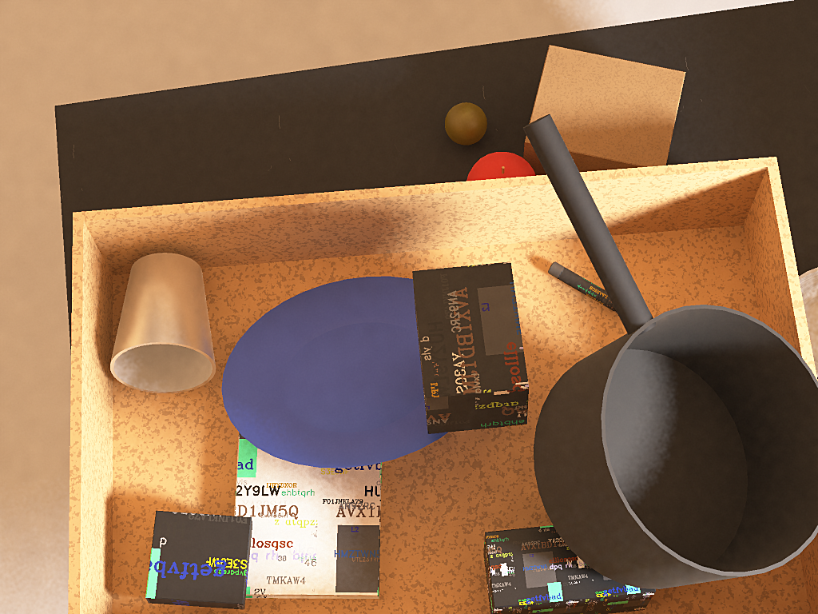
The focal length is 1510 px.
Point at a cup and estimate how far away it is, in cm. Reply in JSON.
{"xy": [167, 318], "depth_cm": 127.8}
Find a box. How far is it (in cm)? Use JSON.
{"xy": [607, 109], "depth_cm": 135.9}
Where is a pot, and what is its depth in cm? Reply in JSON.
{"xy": [674, 429], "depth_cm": 120.9}
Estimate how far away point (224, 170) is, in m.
1.425
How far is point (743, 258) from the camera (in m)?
1.372
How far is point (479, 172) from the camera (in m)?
1.355
